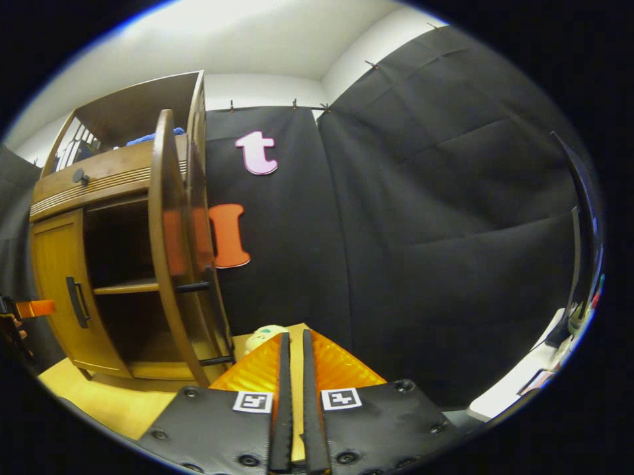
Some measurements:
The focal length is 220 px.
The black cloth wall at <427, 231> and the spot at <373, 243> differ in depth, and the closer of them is the black cloth wall at <427, 231>.
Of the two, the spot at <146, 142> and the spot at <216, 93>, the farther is the spot at <216, 93>.
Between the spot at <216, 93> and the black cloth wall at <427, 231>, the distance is 277.1 centimeters.
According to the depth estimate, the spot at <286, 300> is 103.7 centimeters from the camera.
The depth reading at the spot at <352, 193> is 106.0 centimeters.
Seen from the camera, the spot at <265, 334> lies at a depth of 74.4 centimeters.
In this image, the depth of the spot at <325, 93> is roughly 237.1 centimeters.
